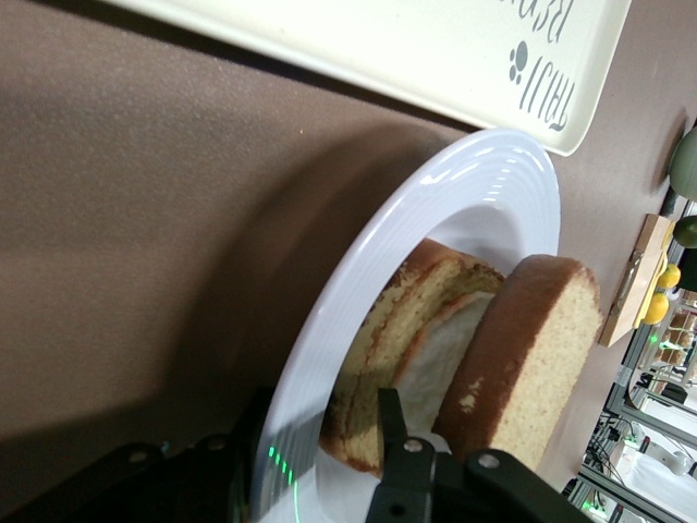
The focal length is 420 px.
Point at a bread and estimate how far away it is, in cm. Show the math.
Pixel: (437, 275)
Opposite edges: (333, 455), (463, 253)
Size in pixels = √((463 - 333)² + (455 - 253)²) = 240 px
True size ≈ 9.7 cm
Distance = focal length · true size / size in pixels = 420 · 9.7 / 240 = 17.0 cm
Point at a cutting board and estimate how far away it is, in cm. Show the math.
Pixel: (647, 258)
Opposite edges: (618, 339), (663, 217)
Size in pixels = √((663 - 618)² + (339 - 217)²) = 130 px
True size ≈ 23.6 cm
Distance = focal length · true size / size in pixels = 420 · 23.6 / 130 = 76.2 cm
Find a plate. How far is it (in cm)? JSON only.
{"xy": [482, 196], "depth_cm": 16.8}
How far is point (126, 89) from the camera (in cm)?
9.2
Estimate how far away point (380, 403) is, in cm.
14.8
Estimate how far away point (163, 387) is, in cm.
12.3
